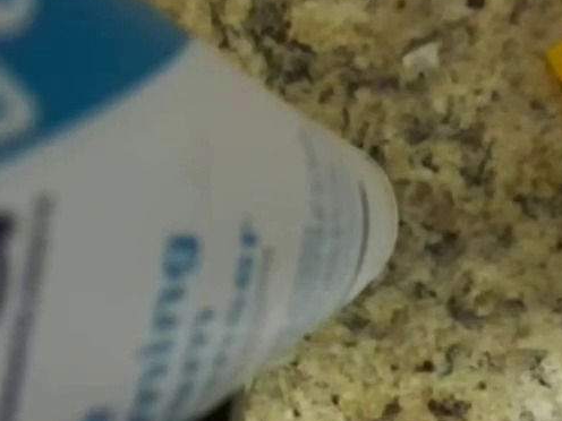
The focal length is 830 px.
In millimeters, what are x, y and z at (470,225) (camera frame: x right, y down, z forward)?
(44, 4, 192)

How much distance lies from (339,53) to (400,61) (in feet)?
0.048

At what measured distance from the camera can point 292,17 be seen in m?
0.202

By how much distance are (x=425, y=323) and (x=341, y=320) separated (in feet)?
0.066

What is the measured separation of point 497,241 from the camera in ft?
0.623

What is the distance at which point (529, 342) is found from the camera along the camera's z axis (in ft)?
0.618

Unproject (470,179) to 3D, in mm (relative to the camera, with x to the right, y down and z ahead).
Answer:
(44, -7, 192)

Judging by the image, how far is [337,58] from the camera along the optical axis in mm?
199

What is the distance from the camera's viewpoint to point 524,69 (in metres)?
0.188

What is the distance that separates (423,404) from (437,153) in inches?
2.36

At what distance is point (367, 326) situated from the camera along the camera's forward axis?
198mm

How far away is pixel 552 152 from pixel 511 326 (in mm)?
41

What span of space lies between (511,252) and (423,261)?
2.0 centimetres

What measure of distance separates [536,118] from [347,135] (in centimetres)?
4.4

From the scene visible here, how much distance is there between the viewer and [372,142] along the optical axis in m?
0.197

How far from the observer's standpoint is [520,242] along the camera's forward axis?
0.619ft

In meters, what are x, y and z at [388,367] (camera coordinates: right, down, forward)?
(0.026, 0.038, 0.197)

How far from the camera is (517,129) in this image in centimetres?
18.9
